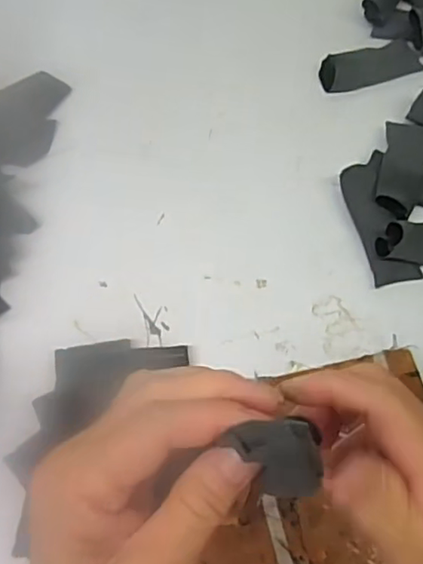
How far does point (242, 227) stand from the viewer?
0.504 metres

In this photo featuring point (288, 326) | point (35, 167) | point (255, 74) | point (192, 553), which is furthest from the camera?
point (255, 74)

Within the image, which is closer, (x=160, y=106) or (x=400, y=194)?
(x=400, y=194)

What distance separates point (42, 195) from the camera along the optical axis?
505mm

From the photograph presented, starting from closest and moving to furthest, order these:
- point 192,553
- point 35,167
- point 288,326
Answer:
point 192,553, point 288,326, point 35,167

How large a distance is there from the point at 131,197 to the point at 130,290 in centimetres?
8.9

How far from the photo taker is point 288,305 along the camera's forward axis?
0.470 metres

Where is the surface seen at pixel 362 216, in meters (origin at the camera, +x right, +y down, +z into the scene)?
(0.127, -0.055, 0.493)

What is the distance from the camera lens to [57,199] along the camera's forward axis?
0.506m

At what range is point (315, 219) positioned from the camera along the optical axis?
506 millimetres

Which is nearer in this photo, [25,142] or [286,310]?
[286,310]

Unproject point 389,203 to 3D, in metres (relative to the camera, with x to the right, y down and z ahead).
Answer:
(0.147, -0.065, 0.482)

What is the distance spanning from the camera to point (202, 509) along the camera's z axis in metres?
0.188

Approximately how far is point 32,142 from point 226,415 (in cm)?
40.7

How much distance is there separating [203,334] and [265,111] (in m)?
0.235

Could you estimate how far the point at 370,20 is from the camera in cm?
60.8

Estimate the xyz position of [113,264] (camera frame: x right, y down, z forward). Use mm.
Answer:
(-79, -14, 484)

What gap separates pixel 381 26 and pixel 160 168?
0.282 meters

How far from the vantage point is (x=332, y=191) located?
516 mm

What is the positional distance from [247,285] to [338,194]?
0.118 metres

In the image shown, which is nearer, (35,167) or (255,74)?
(35,167)

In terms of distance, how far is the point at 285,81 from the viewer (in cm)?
58.0

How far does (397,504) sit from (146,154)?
40.6 centimetres
